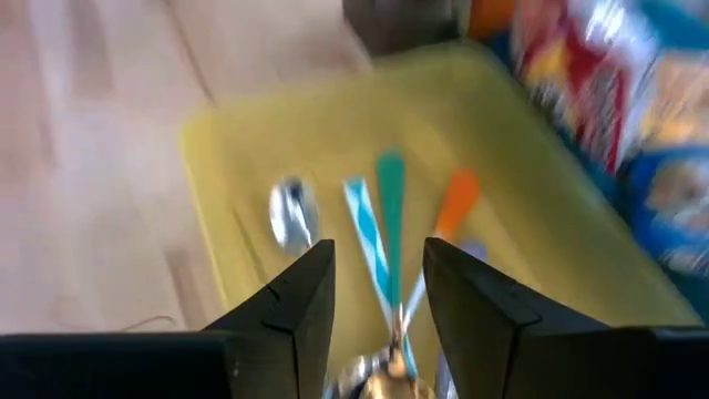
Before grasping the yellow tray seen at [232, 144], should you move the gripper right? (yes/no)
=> No
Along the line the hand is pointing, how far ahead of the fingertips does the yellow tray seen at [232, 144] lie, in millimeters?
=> Estimated 111 mm.
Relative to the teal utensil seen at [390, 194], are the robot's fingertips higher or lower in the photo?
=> In the photo, the robot's fingertips appear lower than the teal utensil seen at [390, 194].
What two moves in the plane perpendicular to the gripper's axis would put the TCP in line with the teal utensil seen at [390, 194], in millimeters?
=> Go 15 mm right and 27 mm down.
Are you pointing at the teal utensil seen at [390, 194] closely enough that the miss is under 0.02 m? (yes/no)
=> No
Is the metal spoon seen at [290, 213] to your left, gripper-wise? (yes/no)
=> Yes
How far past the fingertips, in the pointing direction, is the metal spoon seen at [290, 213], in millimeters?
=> Estimated 106 mm.
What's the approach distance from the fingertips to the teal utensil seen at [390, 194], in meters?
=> Estimated 0.135 m.
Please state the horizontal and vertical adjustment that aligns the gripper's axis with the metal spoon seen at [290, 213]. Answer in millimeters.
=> Shift 48 mm left and 29 mm down.
